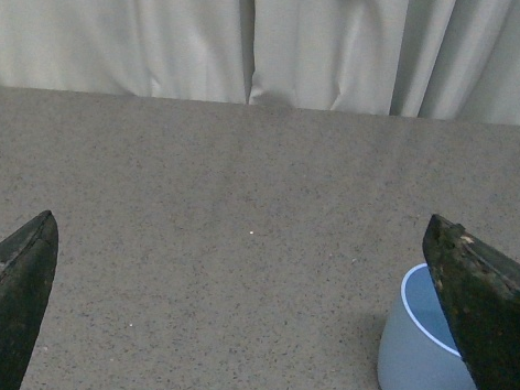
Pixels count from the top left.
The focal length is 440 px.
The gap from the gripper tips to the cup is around 246 millimetres.
